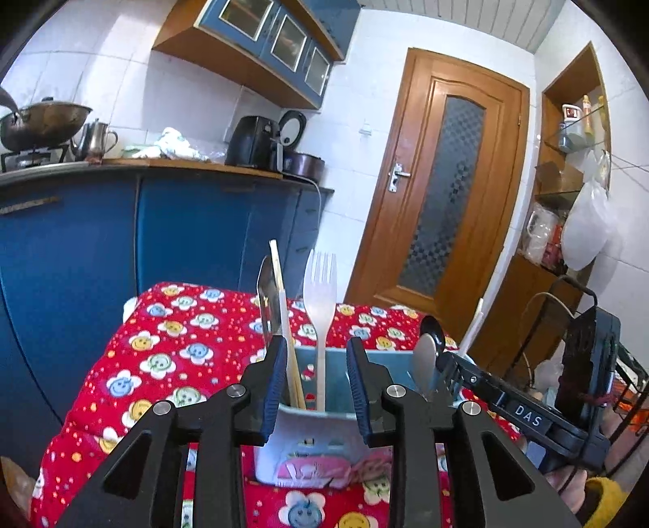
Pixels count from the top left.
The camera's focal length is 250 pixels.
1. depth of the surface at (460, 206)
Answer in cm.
The surface at (460, 206) sits about 126.7 cm away.
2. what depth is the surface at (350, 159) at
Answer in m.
It's roughly 1.438 m from the lens.
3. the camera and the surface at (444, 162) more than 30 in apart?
Yes.
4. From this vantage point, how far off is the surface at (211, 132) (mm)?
1072 mm from the camera.
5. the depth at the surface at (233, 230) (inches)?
About 33.1 in.
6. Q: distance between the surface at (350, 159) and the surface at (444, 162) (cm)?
Roughly 58.3 cm.
